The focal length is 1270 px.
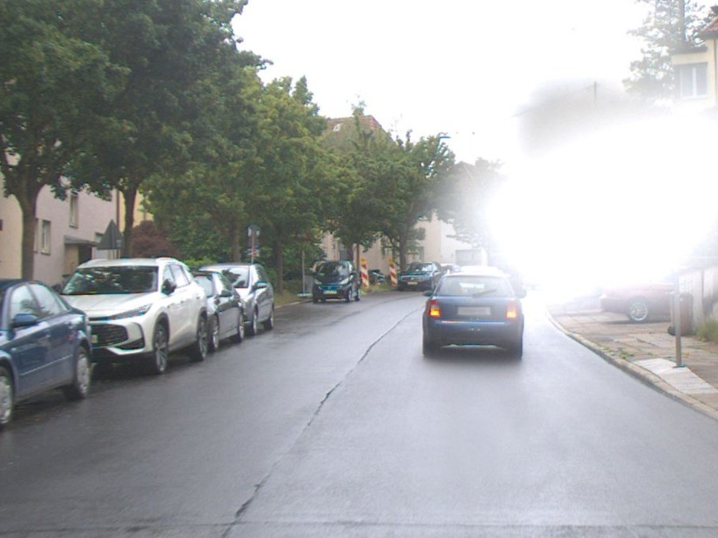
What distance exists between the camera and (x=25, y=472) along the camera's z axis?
9945mm

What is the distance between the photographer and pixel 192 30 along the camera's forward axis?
73.3 feet

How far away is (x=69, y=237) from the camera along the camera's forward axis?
50804 mm

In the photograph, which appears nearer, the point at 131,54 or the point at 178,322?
the point at 178,322

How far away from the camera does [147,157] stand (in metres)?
26.0

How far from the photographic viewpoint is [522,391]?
15.5 metres

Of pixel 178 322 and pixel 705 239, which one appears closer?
pixel 178 322

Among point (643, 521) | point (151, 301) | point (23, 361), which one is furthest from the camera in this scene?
point (151, 301)

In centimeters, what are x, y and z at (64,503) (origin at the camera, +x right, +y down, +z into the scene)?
(-191, 146, 851)

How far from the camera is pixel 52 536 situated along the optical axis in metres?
7.35

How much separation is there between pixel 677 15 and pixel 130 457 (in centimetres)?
7267

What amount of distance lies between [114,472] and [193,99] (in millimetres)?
14778

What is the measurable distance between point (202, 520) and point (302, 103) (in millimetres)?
37230

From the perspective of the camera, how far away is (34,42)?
14875 millimetres

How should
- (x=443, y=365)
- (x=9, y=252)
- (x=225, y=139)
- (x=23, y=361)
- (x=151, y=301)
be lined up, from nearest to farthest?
(x=23, y=361) < (x=151, y=301) < (x=443, y=365) < (x=225, y=139) < (x=9, y=252)

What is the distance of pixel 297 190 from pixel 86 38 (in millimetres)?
26608

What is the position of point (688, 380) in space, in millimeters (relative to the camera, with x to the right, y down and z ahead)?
(4417, 1432, 16704)

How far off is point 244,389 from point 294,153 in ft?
87.4

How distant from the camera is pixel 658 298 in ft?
106

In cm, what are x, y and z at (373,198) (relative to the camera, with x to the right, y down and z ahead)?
(71, -342, 6404)

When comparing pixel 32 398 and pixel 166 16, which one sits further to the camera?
pixel 166 16

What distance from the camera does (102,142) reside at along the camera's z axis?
25.5 m

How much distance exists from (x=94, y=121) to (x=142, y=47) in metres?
1.44
